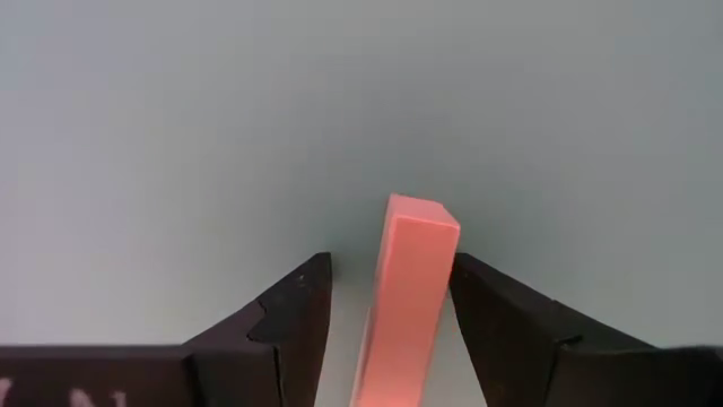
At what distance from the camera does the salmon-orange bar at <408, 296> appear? 83 mm.
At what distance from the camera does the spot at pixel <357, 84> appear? 87 mm.
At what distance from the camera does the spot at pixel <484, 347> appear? 89 mm.
